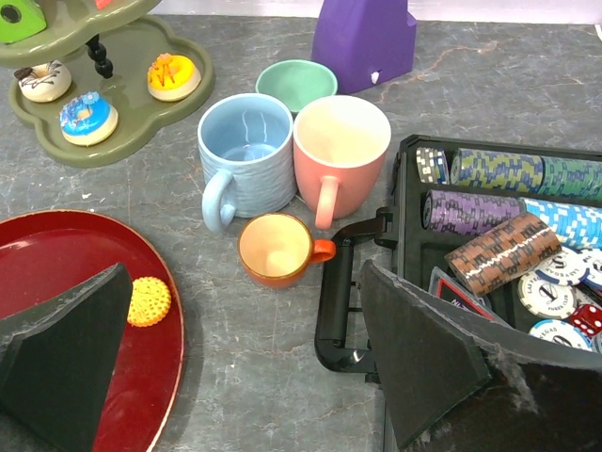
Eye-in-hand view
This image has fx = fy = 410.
Viewing this image upside down (turned, not mirrored), which side of the blue mug near column 245, row 126 is the pink mug near column 342, row 129 on, right or left? Answer: Left
To start with the leftmost of the two items in the image, which should the arm pick up, the pink mug near column 342, row 129 or the blue mug near column 245, row 126? Answer: The blue mug
